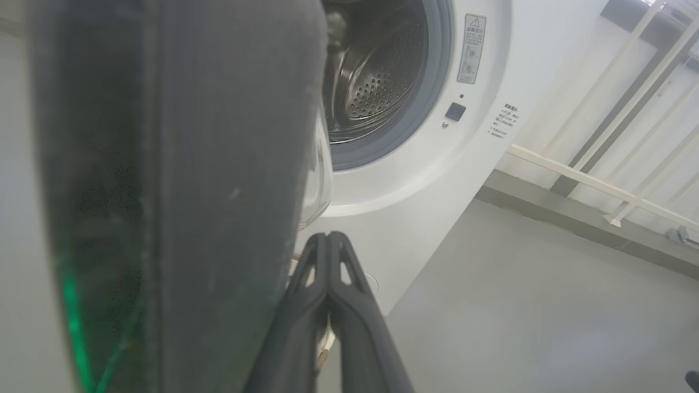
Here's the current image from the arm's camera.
I need to know if the spot at x=649, y=129 is closer than 0.76 meters to the camera. (yes/no) no
what depth is the spot at x=503, y=347 at
In m, please. 0.762 meters
The spot at x=617, y=222 is how far from the camera in m? 1.476 meters
I'm wondering how far the spot at x=387, y=199 is from the spot at x=385, y=225. In m, please. 0.048 meters
